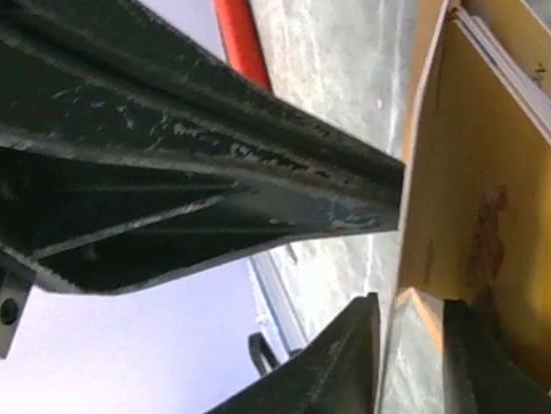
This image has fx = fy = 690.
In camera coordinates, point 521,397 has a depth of eight centimetres.
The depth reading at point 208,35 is fifty-six centimetres.
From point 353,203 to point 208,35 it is forty-four centimetres.
